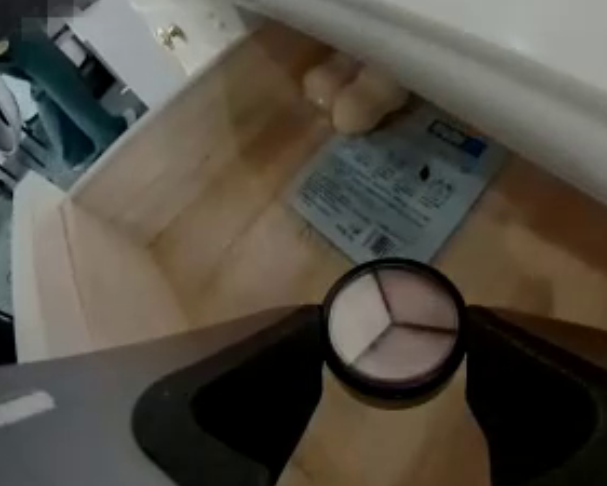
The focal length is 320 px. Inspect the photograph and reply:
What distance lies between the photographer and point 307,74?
8.87 inches

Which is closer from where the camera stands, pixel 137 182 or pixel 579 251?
pixel 579 251

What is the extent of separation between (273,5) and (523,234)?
0.526 feet

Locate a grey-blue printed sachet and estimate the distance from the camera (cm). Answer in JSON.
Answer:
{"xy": [396, 189], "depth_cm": 18.4}

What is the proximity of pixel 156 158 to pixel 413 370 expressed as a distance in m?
0.208

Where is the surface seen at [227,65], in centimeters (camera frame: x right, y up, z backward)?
(-5.8, 11.7, -20.7)

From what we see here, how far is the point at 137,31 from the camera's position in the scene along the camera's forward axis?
926 millimetres

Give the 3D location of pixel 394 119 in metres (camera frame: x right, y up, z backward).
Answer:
(0.059, 0.081, -0.201)

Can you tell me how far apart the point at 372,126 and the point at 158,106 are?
0.144 metres

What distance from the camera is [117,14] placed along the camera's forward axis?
2.801ft

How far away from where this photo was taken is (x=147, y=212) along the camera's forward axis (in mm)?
247

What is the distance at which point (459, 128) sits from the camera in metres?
0.178

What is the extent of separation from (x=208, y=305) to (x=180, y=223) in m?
0.074

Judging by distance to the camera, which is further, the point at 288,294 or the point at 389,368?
the point at 288,294

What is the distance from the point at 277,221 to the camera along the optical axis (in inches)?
8.57

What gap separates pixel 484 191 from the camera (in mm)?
158

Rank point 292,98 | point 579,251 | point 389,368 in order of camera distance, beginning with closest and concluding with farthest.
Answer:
point 389,368, point 579,251, point 292,98

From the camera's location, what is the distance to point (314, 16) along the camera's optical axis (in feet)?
0.307
